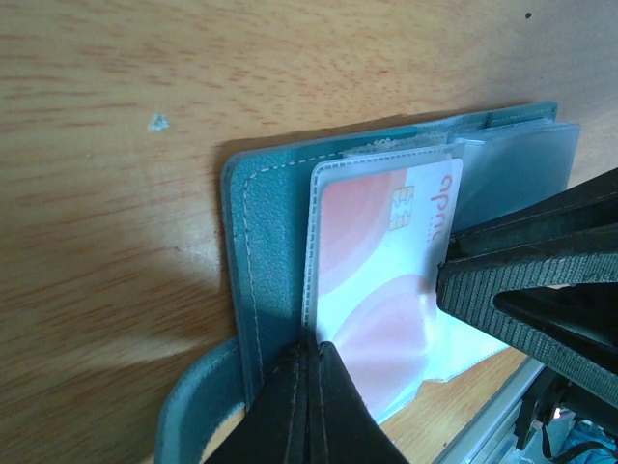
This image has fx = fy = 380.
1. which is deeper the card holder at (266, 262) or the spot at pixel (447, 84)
the spot at pixel (447, 84)
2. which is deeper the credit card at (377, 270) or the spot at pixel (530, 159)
the spot at pixel (530, 159)
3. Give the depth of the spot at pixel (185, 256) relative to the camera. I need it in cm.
7.2 cm
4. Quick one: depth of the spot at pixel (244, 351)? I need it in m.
0.085 m
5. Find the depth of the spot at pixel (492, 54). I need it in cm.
12.4 cm
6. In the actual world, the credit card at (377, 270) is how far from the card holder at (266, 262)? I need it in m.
0.034 m
